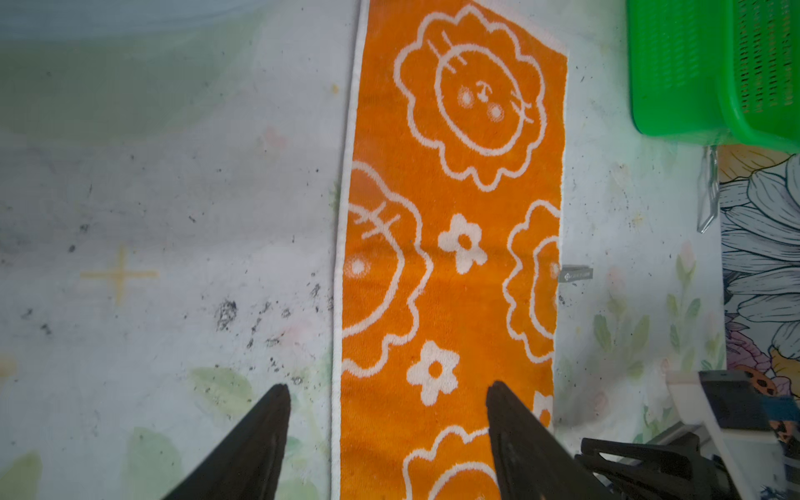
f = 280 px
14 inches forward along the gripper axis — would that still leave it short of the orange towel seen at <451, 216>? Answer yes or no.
No.
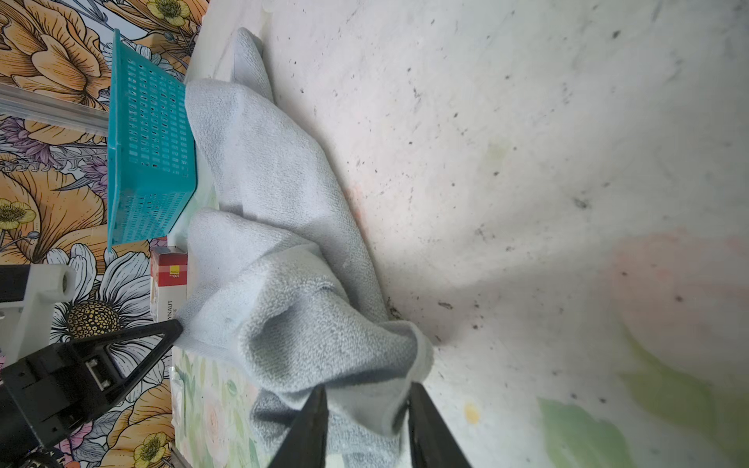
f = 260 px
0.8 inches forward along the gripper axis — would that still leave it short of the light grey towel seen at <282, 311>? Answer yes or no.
Yes.
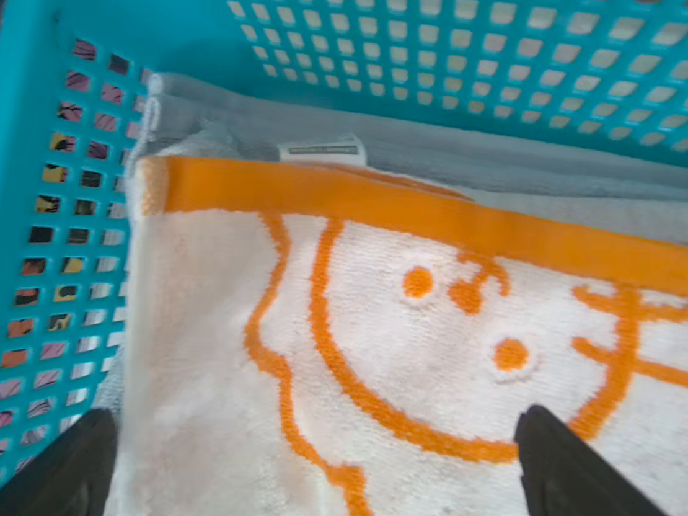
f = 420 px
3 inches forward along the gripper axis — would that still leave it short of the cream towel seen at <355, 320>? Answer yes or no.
No.
